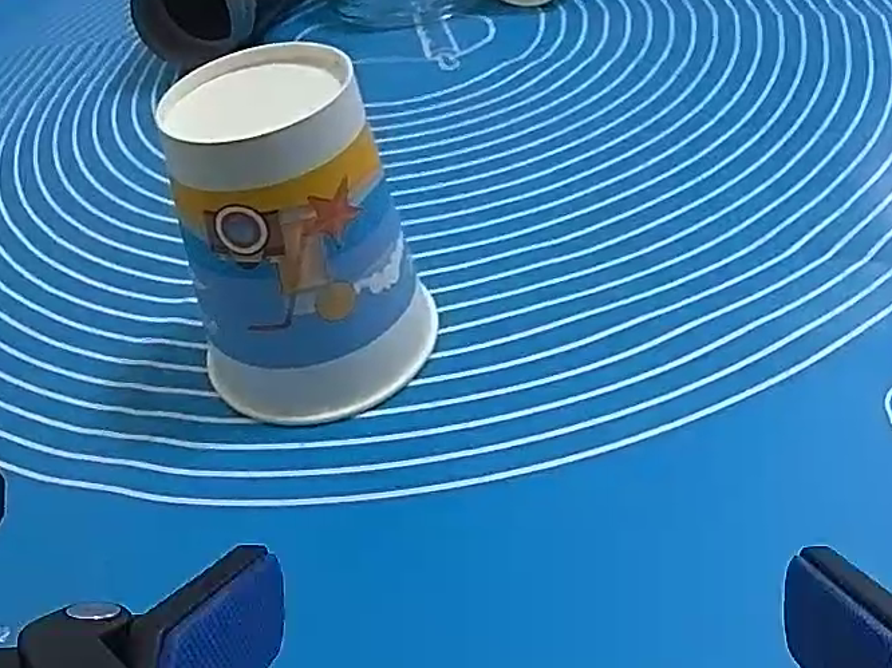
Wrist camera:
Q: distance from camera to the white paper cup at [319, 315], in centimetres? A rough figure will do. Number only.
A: 25
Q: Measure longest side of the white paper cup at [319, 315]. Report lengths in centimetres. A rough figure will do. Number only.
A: 10
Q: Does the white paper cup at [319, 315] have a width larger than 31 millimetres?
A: yep
